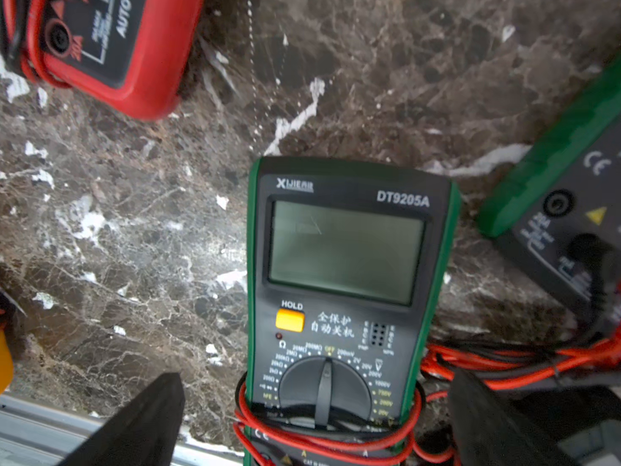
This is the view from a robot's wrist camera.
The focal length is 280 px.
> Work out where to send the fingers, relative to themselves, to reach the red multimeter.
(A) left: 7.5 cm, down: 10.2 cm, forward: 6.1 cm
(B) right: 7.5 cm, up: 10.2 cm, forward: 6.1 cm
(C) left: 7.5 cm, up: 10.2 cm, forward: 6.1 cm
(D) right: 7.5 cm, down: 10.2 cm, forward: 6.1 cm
C
